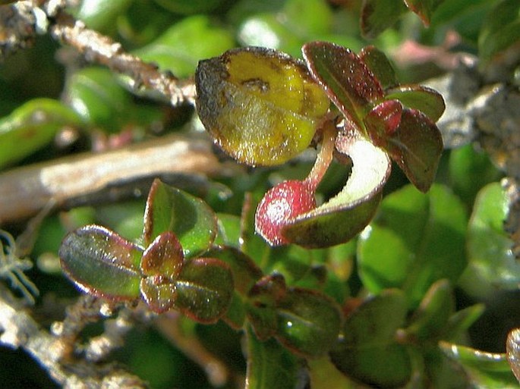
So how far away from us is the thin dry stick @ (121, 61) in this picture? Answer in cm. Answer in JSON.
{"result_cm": 9.9}
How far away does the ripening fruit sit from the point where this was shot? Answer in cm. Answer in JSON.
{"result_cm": 7.9}
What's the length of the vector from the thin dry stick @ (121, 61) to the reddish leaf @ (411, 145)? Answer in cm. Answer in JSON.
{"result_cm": 2.9}
